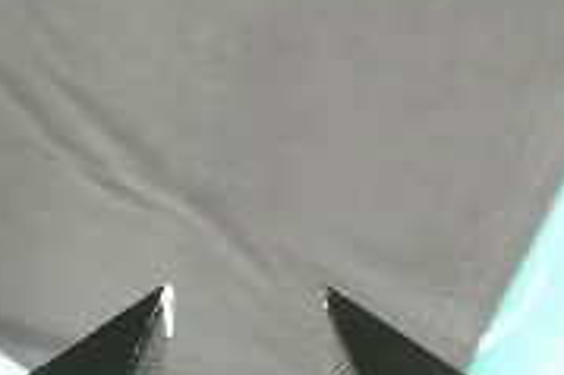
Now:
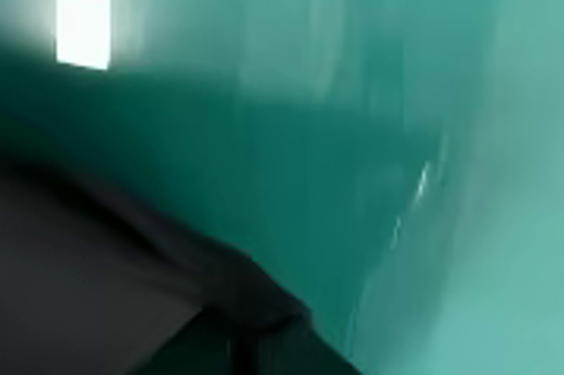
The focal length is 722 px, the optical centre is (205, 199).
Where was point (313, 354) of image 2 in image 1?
on the gripper
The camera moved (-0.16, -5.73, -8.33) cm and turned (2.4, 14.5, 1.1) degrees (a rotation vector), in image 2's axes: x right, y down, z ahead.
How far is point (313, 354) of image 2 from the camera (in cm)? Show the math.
Same point in image 1: it moves with the camera, so can't triangulate
Depth ≈ 12.7 cm
